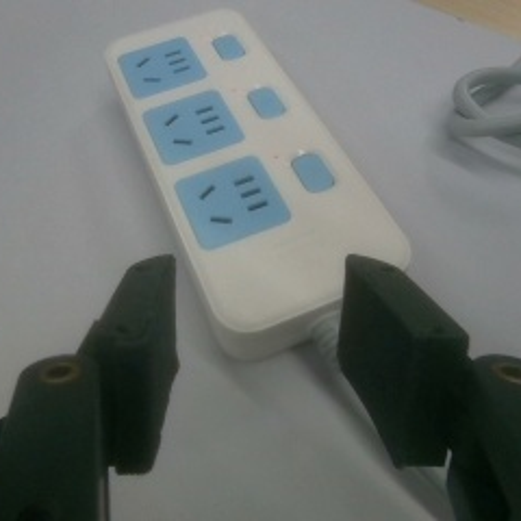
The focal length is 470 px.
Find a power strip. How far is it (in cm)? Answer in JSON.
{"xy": [248, 172], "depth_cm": 17.8}
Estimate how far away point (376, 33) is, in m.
0.263
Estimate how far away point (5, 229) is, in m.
0.211
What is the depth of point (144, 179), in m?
0.220
